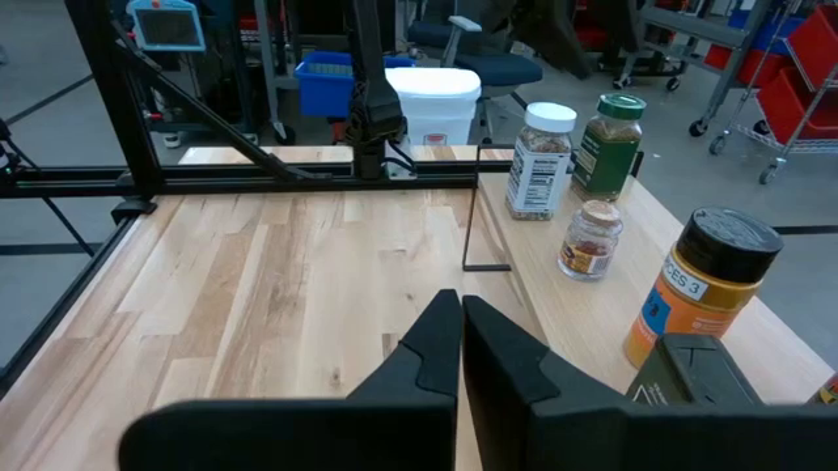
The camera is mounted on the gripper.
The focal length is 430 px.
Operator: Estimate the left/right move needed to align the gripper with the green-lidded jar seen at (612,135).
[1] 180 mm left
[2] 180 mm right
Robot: [2] 180 mm right
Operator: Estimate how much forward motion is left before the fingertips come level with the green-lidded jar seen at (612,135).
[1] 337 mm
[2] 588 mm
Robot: [1] 337 mm
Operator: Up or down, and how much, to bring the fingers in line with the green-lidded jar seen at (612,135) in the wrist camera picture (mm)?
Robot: 4 mm up
